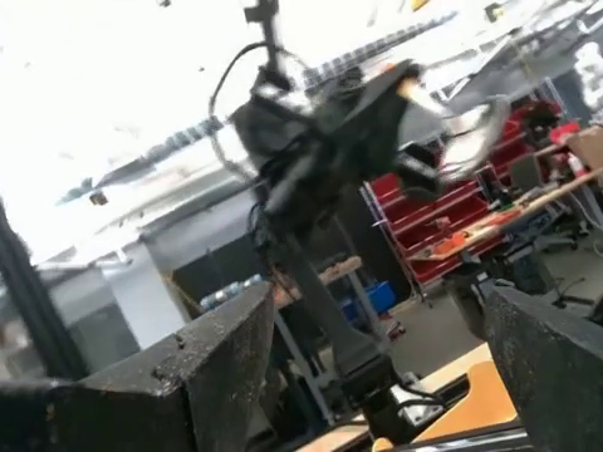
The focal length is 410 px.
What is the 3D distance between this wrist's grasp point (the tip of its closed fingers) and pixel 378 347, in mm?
501

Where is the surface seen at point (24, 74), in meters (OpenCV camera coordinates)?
(-1.729, -0.950, 2.681)

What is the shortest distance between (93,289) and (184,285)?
86.5cm

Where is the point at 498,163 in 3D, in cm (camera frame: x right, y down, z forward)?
(191.1, -60.3, 376.7)

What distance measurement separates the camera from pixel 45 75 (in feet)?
8.99

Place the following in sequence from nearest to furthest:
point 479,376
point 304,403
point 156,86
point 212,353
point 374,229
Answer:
1. point 212,353
2. point 479,376
3. point 304,403
4. point 156,86
5. point 374,229

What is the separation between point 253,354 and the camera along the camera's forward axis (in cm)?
8.8

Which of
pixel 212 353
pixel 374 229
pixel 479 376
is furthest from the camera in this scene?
pixel 374 229

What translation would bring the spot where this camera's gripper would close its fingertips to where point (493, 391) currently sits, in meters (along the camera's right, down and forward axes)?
(0.227, 0.193, 0.389)

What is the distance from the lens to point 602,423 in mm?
60

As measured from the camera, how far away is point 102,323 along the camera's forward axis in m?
4.04

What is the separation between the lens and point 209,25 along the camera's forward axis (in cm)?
293.3

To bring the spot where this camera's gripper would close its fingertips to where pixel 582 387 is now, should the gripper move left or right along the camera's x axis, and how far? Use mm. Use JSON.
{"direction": "right", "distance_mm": 27}

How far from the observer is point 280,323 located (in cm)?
254.3

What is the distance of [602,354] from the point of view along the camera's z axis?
60 millimetres

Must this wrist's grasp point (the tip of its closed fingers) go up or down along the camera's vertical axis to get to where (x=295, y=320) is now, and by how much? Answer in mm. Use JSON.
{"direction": "down", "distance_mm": 595}

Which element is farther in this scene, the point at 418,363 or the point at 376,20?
the point at 376,20

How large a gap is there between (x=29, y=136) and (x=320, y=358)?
8.604 feet

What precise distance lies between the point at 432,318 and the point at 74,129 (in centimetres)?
326.7

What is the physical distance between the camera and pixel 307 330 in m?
2.68

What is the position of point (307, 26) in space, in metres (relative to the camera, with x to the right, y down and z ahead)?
(0.052, -1.569, 3.193)

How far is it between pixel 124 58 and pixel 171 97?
0.51m

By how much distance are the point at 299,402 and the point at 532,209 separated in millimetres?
2052

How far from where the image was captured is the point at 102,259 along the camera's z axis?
4164 millimetres

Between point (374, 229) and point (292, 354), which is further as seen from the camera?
point (374, 229)

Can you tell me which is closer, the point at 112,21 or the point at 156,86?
the point at 112,21
